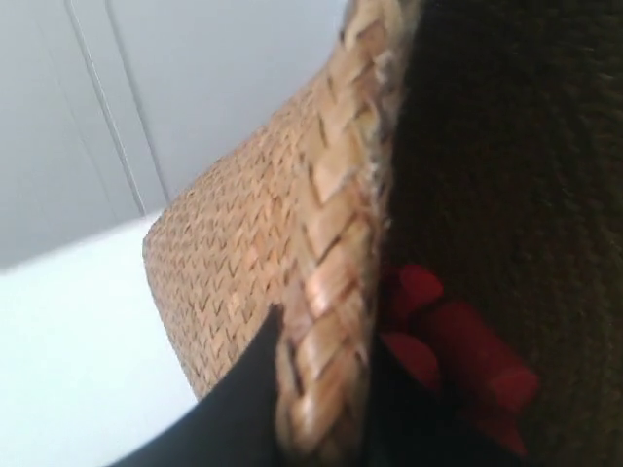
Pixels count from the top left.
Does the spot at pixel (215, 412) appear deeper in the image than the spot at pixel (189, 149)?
no
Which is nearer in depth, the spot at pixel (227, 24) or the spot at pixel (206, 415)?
the spot at pixel (206, 415)
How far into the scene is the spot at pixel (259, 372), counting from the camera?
84 mm
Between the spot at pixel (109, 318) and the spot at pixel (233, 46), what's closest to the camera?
the spot at pixel (109, 318)
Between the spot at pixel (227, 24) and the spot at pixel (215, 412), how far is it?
597 mm
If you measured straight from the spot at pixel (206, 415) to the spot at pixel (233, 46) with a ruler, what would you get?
606 mm
